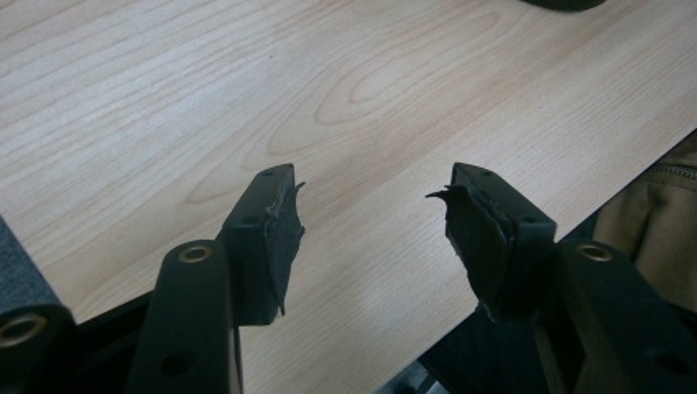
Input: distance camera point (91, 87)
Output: About 17.1 centimetres
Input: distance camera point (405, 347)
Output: About 18.1 centimetres
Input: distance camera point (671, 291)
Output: About 22.4 centimetres
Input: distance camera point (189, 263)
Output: About 7.2 centimetres
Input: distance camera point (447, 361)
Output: About 34.7 centimetres
